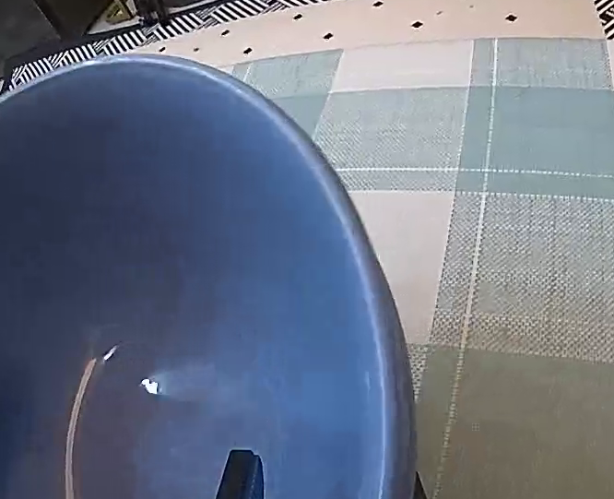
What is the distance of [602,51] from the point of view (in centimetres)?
25.8

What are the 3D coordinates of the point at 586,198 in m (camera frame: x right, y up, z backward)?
(0.113, 0.023, -0.210)

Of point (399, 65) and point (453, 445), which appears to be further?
point (399, 65)

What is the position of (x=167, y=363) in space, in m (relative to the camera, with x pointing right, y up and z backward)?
(-0.045, -0.036, -0.174)

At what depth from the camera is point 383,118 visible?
0.276m

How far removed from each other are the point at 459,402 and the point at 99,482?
127 millimetres

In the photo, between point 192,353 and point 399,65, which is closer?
point 192,353

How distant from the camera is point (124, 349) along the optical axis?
181 mm

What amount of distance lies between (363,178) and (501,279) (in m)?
0.085

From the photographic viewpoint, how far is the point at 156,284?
0.561 feet

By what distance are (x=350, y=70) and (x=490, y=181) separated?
11.9cm

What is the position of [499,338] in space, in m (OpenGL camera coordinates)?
(0.068, -0.030, -0.189)

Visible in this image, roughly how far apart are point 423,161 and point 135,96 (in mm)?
149

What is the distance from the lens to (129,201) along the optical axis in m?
0.160

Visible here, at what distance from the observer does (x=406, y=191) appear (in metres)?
0.243

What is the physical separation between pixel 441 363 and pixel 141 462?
10.8cm

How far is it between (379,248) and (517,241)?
0.056 m

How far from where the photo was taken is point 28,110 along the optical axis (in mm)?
146

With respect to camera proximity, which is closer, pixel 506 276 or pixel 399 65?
pixel 506 276

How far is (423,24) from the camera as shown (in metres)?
1.126

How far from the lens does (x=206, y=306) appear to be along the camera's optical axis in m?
0.164
